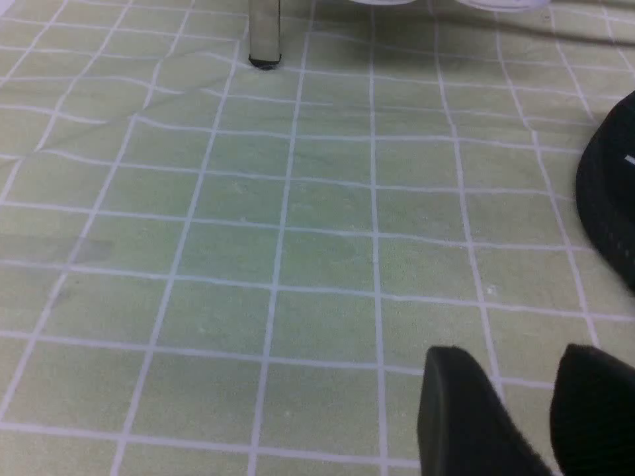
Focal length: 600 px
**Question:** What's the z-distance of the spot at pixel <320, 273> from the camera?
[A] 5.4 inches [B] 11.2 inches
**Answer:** B

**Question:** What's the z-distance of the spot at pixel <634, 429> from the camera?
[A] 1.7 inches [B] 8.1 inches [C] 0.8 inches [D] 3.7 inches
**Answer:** D

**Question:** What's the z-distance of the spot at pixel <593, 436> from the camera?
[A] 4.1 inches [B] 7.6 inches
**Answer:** A

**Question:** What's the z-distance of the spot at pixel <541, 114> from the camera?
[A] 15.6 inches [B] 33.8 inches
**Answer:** A

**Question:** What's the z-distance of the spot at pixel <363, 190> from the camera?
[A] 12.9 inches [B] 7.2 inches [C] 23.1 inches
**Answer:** A

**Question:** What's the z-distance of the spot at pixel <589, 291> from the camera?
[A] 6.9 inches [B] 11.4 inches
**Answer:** B

